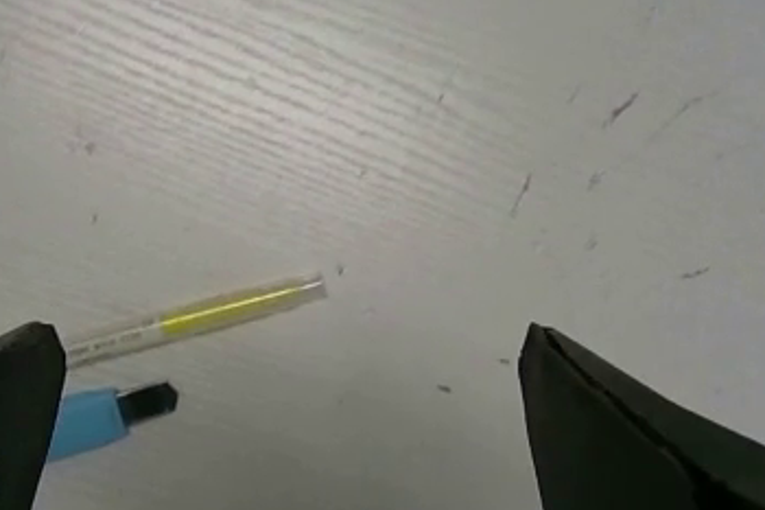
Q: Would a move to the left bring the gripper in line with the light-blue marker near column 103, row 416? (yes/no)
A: Yes.
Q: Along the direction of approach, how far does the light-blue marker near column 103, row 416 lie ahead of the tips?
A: Roughly 4.9 cm.
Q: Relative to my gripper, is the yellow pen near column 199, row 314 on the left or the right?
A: Left.
